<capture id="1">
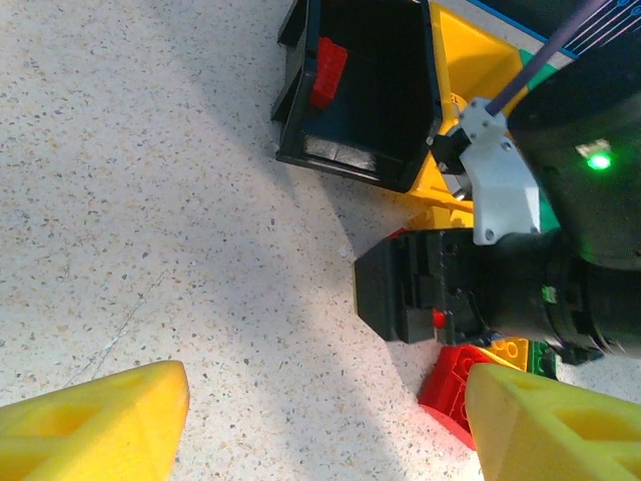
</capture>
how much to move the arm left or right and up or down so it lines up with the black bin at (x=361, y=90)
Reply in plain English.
Relative to where the gripper currently aims, the black bin at (x=361, y=90) lies 1.3 inches to the right and 1.1 inches up.
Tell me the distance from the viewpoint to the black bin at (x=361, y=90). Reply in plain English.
The distance from the camera to the black bin at (x=361, y=90) comes out to 15.4 inches.
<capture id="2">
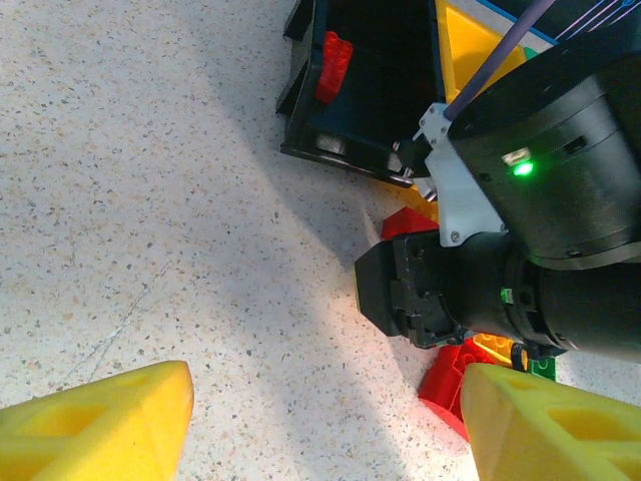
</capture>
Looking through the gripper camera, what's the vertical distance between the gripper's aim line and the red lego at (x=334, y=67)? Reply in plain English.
In the wrist camera image, the vertical offset of the red lego at (x=334, y=67) from the gripper's pointing line is 2.1 inches up.
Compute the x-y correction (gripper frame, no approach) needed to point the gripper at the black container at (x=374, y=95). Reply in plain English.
Lining the jaws up with the black container at (x=374, y=95) requires a translation of 1.8 inches to the right and 1.0 inches up.
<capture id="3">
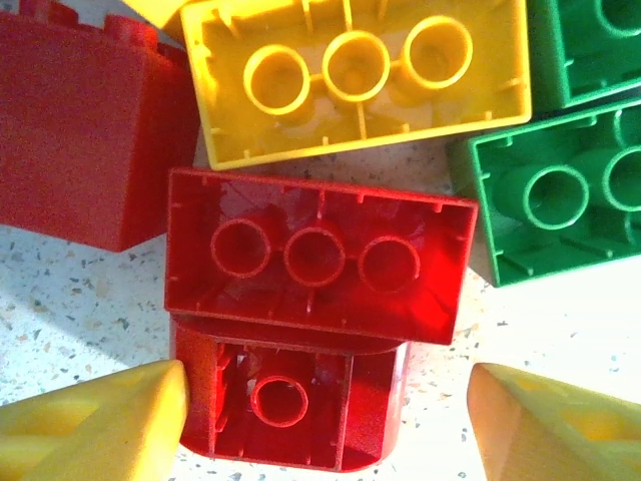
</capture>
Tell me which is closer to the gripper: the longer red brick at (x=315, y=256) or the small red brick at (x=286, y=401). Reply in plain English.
Of the two candidates, the longer red brick at (x=315, y=256) and the small red brick at (x=286, y=401), the one nearest the TCP is the small red brick.
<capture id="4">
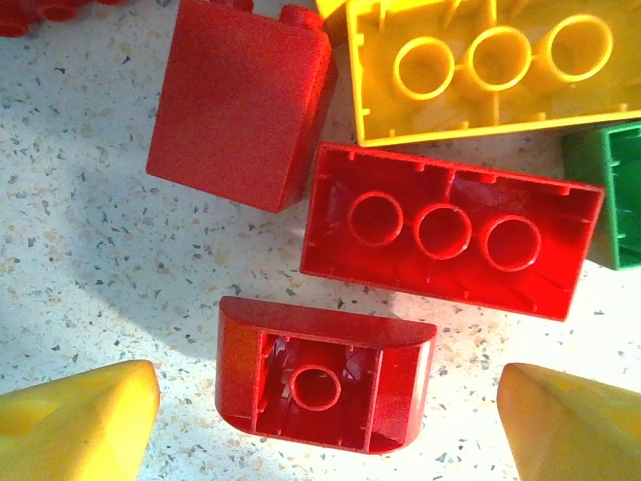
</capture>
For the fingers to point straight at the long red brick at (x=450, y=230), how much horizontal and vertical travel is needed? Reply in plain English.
The planar move that aligns the end effector with the long red brick at (x=450, y=230) is 1.2 inches to the right and 1.3 inches up.
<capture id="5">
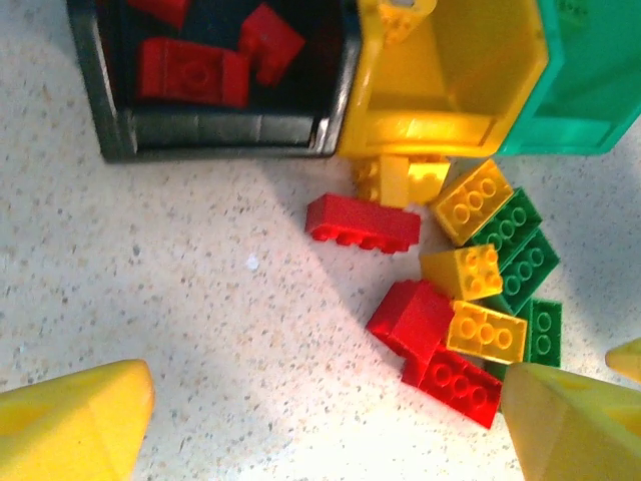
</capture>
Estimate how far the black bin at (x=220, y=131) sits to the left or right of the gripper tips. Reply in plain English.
Laterally, the black bin at (x=220, y=131) lies away from the gripper tips by 2.1 inches to the left.
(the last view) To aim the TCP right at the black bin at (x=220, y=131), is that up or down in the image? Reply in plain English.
To point right at the black bin at (x=220, y=131), the image-frame shift for the gripper is up.
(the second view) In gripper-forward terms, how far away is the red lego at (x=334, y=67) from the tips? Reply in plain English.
Only counting the approach direction, the red lego at (x=334, y=67) is forward of the fingertip plane by 12.3 inches.
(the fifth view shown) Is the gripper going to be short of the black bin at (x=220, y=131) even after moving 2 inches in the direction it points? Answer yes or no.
yes
